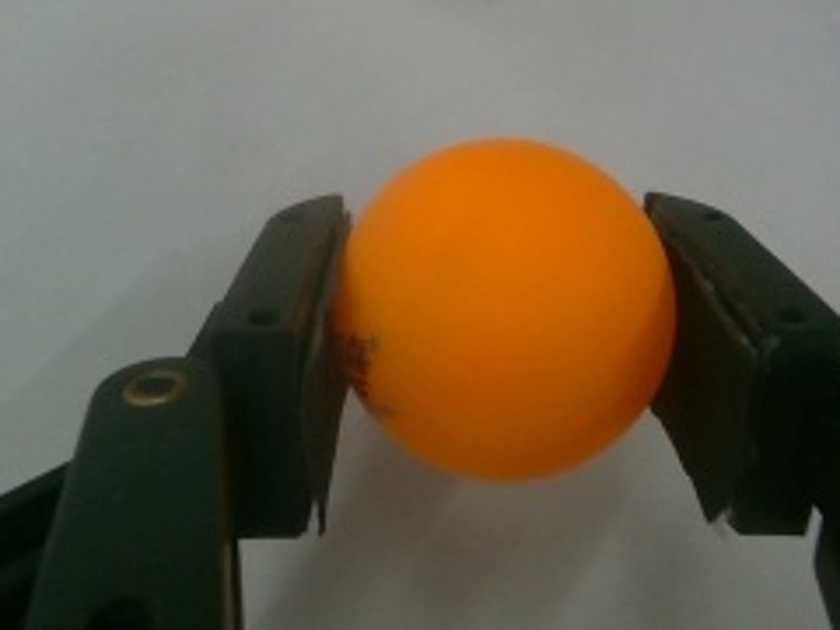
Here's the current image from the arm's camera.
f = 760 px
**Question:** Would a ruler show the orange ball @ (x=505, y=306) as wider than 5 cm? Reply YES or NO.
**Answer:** NO.

